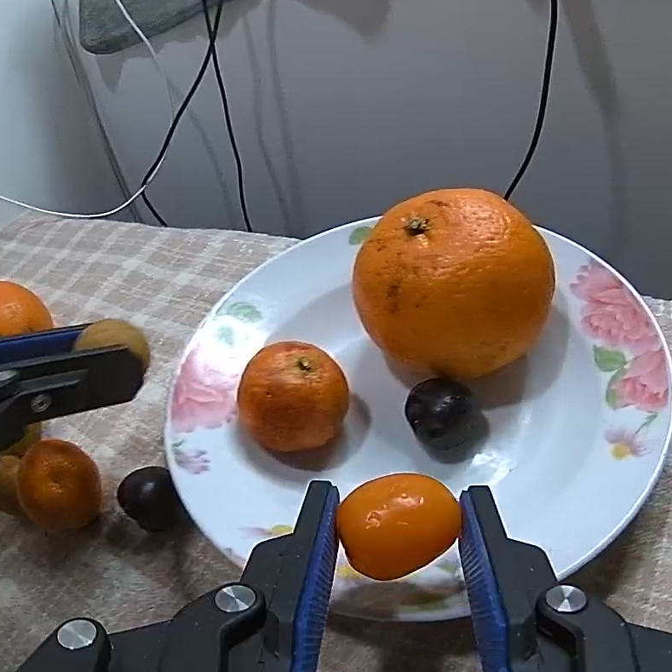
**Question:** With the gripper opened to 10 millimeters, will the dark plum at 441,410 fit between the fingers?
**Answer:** no

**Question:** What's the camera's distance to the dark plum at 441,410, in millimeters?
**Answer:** 169 millimeters

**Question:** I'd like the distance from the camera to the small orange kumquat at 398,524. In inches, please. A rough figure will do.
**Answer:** 4 inches

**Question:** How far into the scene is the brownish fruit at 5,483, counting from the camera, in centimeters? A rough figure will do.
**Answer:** 17 centimeters

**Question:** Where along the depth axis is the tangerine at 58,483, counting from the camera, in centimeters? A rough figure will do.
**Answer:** 16 centimeters

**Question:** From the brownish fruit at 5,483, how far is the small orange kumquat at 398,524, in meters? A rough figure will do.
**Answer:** 0.18 meters

